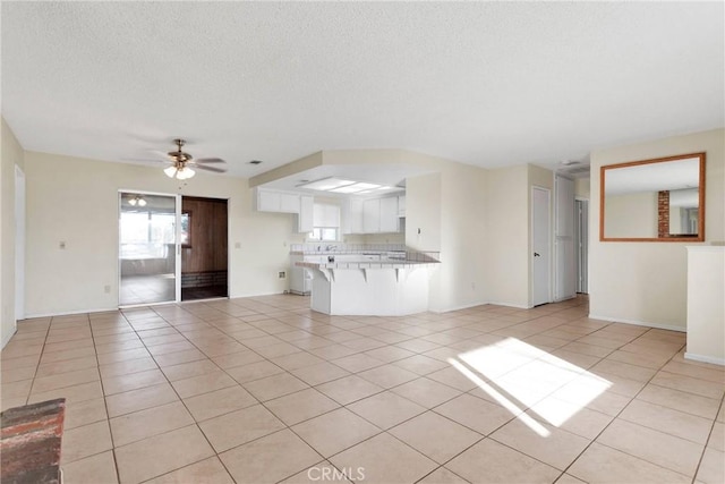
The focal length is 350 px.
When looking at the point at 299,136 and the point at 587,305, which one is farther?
the point at 587,305

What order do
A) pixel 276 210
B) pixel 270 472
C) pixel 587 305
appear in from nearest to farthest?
pixel 270 472, pixel 587 305, pixel 276 210

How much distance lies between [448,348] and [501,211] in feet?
11.3

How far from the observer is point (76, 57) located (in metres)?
2.55

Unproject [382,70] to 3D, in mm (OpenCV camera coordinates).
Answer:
(156, -1347, 2734)

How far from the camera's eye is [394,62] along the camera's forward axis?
2.61 metres

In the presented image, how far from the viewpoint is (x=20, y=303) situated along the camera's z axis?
16.6ft

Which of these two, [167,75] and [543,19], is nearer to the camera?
[543,19]

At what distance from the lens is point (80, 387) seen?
9.07 ft

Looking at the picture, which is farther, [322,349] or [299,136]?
[299,136]

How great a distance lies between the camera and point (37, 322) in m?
4.93

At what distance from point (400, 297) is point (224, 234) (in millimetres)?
6716

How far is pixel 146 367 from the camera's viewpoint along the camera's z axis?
3195mm

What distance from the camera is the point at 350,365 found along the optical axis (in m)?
3.23

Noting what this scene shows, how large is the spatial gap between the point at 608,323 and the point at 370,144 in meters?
4.17

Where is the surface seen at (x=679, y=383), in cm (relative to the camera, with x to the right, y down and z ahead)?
(258, 115, 283)

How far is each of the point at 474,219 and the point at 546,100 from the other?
10.1 feet

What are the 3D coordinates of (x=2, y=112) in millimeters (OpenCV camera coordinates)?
(-3760, -1350, 3631)

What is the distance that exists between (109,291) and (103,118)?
3.34m

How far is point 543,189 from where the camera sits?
634 cm

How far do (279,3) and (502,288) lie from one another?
570 cm

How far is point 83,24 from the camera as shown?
7.13 ft

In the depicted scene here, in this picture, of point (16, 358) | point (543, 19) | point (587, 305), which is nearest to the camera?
point (543, 19)
